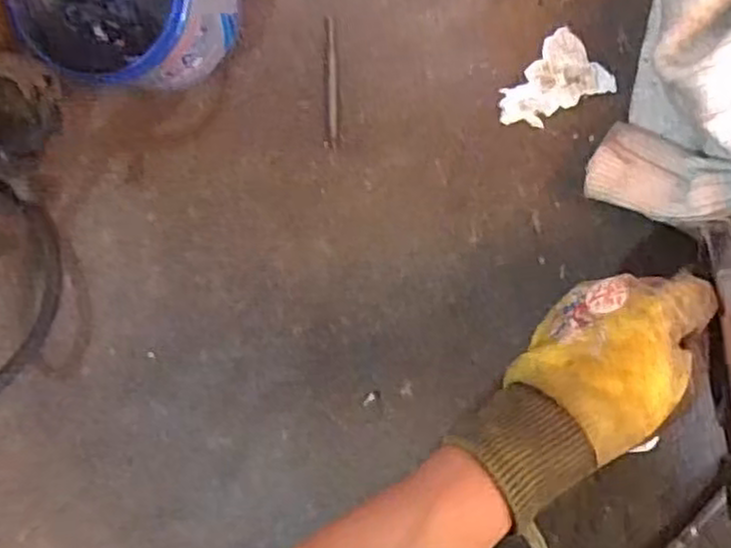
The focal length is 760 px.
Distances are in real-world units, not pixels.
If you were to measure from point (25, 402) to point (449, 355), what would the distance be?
0.336 metres

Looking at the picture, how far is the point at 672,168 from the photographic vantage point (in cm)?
48.6

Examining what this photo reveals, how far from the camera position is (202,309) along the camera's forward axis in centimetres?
61.4

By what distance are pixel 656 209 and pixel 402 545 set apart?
281 mm

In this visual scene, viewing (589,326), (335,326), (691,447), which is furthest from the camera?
(335,326)

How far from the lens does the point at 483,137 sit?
54.8 cm

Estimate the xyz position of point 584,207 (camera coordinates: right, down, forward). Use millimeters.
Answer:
(158, -48, 532)

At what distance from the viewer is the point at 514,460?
1.148 ft

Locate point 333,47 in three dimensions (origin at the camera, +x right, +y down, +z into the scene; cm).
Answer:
(-2.3, -16.9, 56.9)

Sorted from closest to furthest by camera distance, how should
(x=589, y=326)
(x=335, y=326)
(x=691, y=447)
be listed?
(x=589, y=326)
(x=691, y=447)
(x=335, y=326)

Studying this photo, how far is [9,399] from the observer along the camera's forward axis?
639 mm

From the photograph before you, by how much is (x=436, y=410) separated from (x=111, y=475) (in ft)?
0.862

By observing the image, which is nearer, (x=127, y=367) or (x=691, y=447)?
(x=691, y=447)

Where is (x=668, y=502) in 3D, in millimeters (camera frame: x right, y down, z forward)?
(216, 163, 524)

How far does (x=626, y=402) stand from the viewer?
13.99 inches

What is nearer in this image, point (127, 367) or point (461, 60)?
point (461, 60)

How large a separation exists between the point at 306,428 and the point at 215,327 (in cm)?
10.6

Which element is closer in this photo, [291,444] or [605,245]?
[605,245]

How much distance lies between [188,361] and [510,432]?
33.2cm

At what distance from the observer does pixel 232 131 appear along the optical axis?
1.961ft

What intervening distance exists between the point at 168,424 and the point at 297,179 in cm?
21.6

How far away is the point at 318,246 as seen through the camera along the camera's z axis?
1.916 feet

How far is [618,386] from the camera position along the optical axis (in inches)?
13.99
